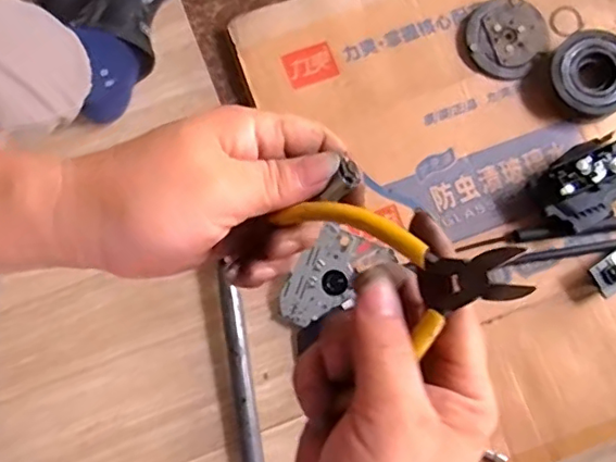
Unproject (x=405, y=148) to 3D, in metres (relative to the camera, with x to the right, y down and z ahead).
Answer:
(0.121, -0.102, 0.753)

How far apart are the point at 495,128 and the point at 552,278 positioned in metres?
0.20

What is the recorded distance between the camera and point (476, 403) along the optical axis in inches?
9.30

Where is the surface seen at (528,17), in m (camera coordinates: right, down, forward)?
(0.279, -0.269, 0.770)

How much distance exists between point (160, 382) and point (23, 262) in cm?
47.2

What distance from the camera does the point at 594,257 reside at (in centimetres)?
70.6

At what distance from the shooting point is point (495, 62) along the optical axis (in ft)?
2.49

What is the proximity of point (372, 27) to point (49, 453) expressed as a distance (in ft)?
2.13

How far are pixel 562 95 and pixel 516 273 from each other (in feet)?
0.73

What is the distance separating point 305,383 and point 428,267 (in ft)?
0.24

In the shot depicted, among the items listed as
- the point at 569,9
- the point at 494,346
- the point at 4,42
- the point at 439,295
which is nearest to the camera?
the point at 439,295

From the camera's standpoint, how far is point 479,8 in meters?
0.78

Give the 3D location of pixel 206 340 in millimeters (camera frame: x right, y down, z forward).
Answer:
(-120, 131, 725)

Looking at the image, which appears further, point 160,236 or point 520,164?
point 520,164

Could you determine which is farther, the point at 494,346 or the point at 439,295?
the point at 494,346

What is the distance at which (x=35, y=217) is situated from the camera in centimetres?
25.2

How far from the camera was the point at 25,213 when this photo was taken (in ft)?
0.82

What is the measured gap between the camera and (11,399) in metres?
0.72

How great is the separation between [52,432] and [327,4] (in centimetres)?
61.9

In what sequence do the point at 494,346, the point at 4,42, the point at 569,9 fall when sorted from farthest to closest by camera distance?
the point at 569,9 → the point at 494,346 → the point at 4,42

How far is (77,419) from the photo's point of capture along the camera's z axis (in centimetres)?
71.6

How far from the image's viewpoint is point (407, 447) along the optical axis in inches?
8.27

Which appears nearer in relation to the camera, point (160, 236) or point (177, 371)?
point (160, 236)
